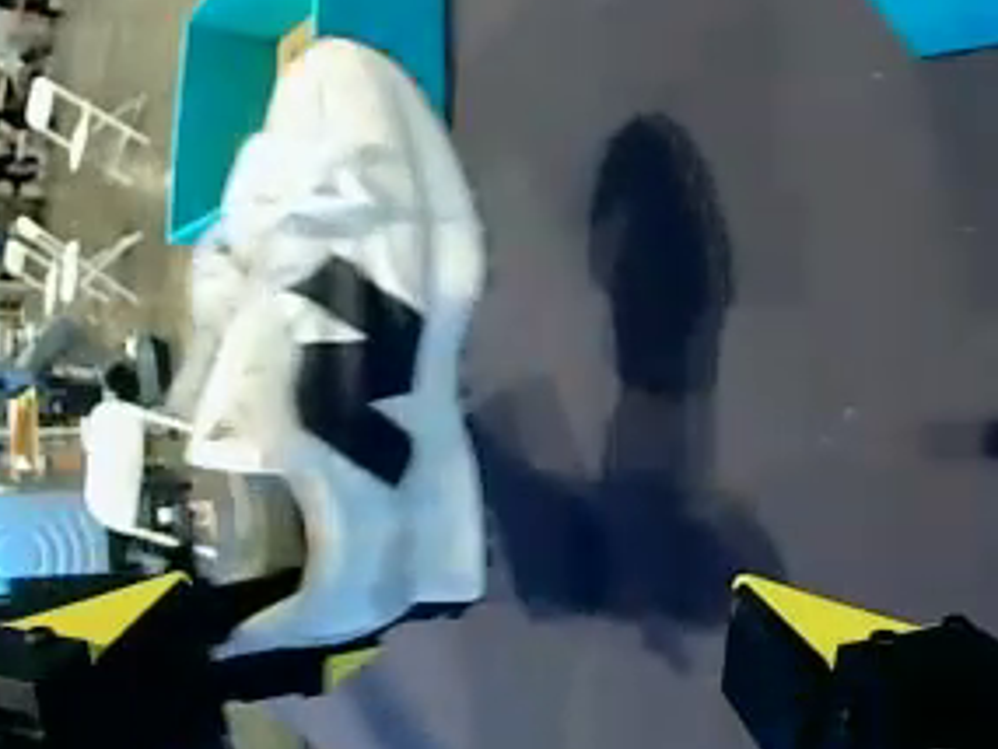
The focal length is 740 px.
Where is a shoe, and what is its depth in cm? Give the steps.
Pixel: (341, 264)
Edges: (201, 348), (460, 348)
Apparent span = 460 - 201 = 259 px
True span ≈ 11.3 cm
Depth = focal length * true span / apparent span = 740 * 11.3 / 259 = 32.3 cm
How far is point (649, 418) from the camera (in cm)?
47.6
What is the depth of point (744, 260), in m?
0.423
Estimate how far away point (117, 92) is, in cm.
477.8
